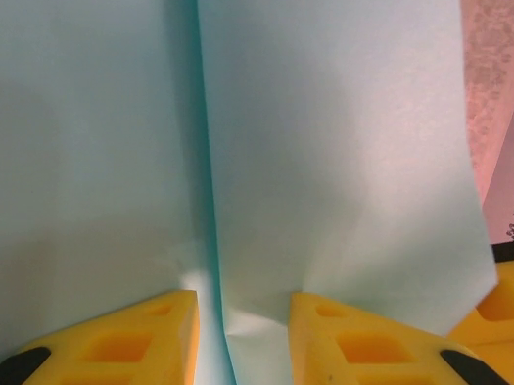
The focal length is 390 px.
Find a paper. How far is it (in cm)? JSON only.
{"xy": [325, 126], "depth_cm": 8.5}
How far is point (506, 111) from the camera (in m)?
0.478
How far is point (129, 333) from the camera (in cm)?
7.0
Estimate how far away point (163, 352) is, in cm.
6.3
